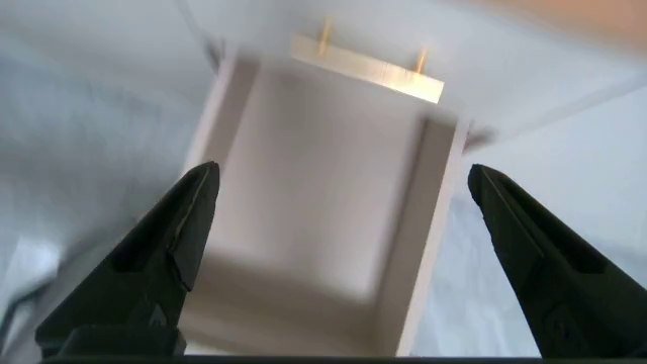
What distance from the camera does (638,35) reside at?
7.38 inches

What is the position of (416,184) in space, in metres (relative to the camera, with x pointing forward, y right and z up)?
(0.549, 0.157, -0.003)

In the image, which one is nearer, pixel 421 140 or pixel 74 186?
pixel 421 140

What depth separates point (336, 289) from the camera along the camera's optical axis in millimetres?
559

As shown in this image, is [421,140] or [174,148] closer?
[421,140]

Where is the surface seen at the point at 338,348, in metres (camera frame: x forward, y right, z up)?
(0.492, 0.025, -0.249)

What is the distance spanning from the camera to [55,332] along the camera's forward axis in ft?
0.208

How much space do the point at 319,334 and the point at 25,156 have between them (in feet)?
3.095

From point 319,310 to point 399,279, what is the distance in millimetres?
146

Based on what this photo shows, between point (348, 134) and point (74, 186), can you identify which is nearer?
point (348, 134)

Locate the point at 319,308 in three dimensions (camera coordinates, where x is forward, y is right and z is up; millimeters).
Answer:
(549, -3, -211)

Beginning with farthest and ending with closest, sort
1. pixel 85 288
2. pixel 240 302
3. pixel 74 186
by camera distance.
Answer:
pixel 74 186 → pixel 240 302 → pixel 85 288

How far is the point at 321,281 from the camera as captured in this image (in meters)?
0.559

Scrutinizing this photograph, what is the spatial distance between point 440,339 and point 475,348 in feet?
0.330

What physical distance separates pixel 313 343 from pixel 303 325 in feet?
0.147

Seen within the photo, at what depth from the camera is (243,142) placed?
21.81 inches

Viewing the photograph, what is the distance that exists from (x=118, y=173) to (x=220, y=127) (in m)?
0.613

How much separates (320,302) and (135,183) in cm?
65.0

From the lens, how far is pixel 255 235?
557mm

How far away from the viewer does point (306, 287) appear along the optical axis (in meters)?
0.555

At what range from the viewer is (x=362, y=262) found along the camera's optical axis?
56.6 cm

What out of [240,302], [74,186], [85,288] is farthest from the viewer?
[74,186]

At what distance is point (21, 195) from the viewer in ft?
2.914
